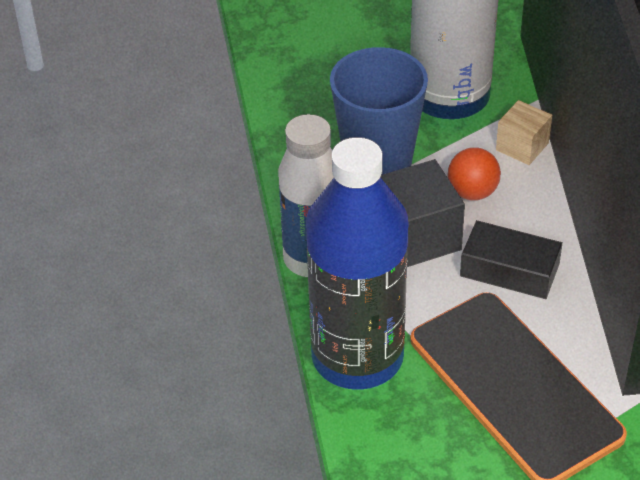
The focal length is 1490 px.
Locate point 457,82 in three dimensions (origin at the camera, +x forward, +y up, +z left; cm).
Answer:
(115.8, 12.3, -10.7)

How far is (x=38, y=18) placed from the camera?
270.3 centimetres

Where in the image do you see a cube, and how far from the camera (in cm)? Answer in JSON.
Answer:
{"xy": [428, 210], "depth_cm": 104.8}

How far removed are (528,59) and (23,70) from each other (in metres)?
1.548

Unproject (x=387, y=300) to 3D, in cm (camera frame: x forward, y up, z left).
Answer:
(94.7, -3.9, -4.3)

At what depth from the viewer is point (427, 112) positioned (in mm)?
1190

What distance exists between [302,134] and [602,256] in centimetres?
22.3

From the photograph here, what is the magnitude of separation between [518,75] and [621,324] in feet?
1.009

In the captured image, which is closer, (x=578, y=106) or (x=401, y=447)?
(x=401, y=447)

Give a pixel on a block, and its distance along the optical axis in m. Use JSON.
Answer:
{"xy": [511, 259], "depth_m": 1.048}

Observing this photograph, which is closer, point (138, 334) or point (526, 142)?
point (526, 142)

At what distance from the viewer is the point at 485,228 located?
1069mm

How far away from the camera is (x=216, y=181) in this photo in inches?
94.74

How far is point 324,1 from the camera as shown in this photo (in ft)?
4.243

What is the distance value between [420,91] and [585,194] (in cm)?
13.9

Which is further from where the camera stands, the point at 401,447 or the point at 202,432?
the point at 202,432

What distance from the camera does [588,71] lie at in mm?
1019

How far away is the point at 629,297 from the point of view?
0.956 meters

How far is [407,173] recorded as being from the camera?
107.4 cm
